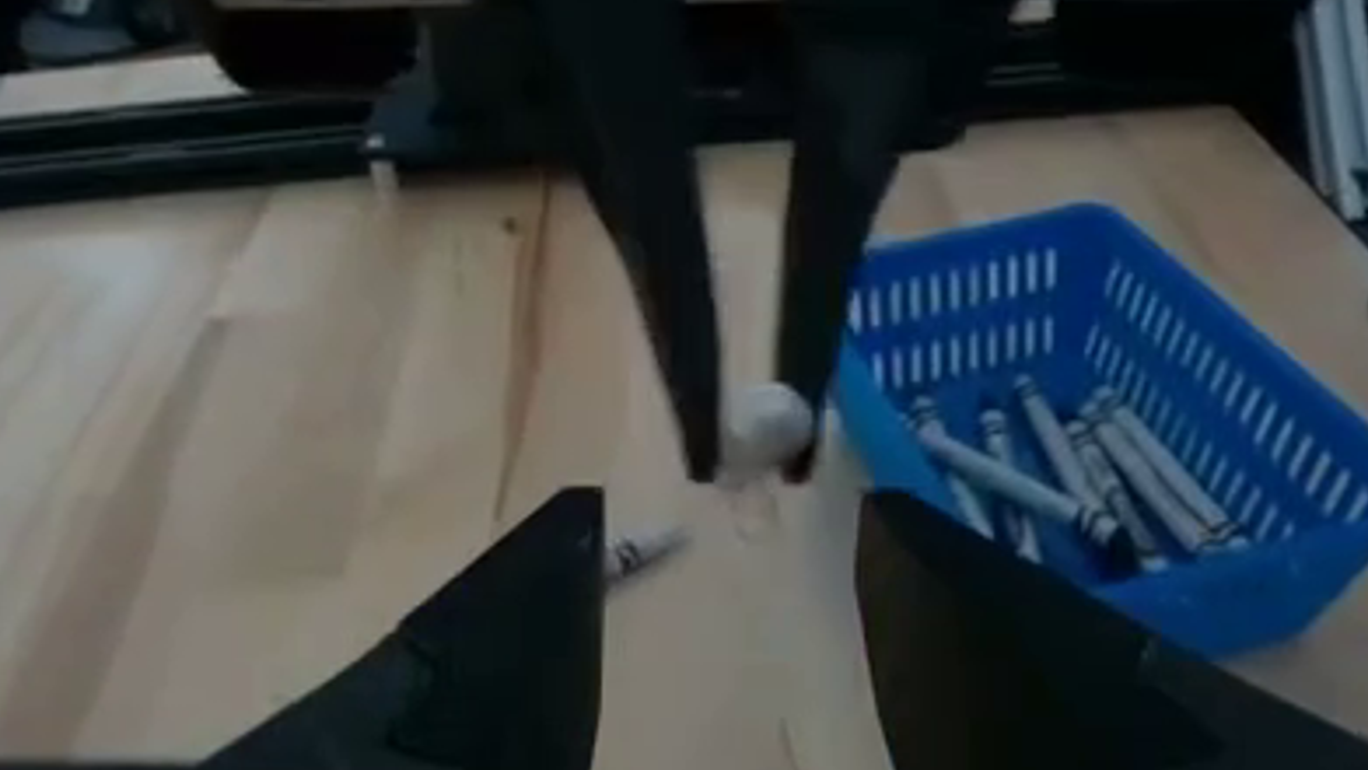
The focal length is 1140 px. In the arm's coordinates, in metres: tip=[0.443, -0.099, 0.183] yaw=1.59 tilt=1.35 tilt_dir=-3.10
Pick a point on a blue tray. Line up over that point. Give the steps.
Blue tray: pixel (1044, 299)
Spot straight below the gripper: below the picture
Gap right in the picture ≈ 0.119 m
Gap up in the picture ≈ 0.259 m
Picture right, in the arm's axes = (cos(yaw), sin(yaw)) = (cos(1.59), sin(1.59)) = (-0.019, 1.000)
Picture up, in the arm's axes = (-sin(yaw), cos(yaw)) = (-1.000, -0.019)
Move = gap right · picture right + gap up · picture up = 0.119 · (-0.019, 1.000) + 0.259 · (-1.000, -0.019) = (-0.261, 0.114) m
Goal = tip + move = (0.443, -0.099) + (-0.261, 0.114) = (0.182, 0.015) m
Length of the move = √((-0.261)² + 0.114²) = 0.285 m
Already lined up (within 0.02 m)? 0.285 ≥ 0.02, so no
